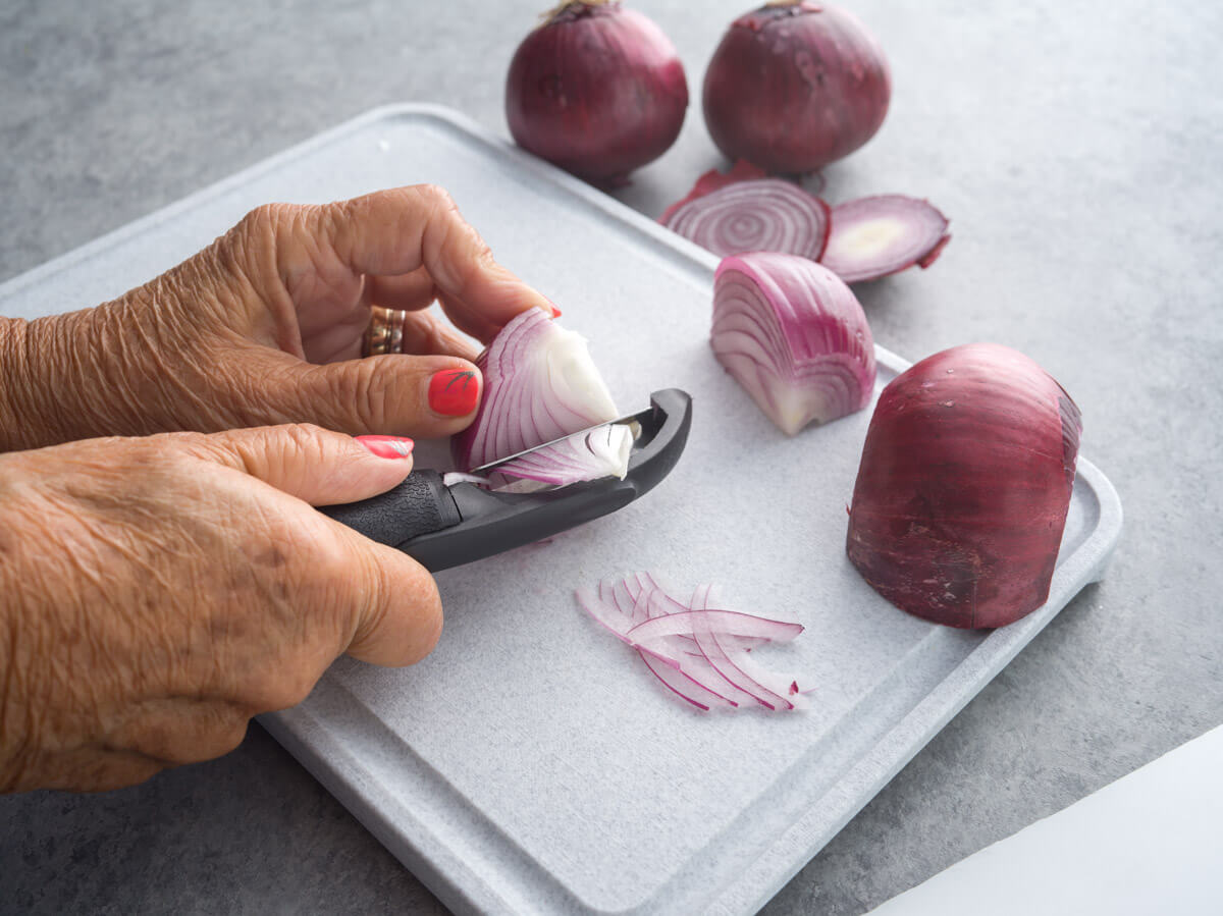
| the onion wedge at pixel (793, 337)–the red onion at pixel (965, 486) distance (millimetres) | 83 |
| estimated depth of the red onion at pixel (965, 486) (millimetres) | 413 |
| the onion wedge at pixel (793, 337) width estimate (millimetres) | 45 |
